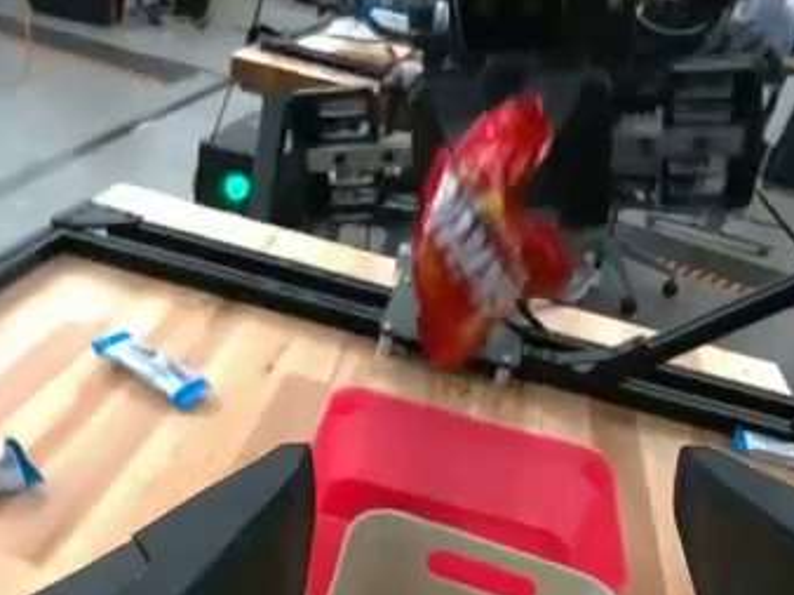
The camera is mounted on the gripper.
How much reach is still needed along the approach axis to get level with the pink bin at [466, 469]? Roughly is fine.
35 centimeters.
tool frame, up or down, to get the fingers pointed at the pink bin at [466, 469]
Down.
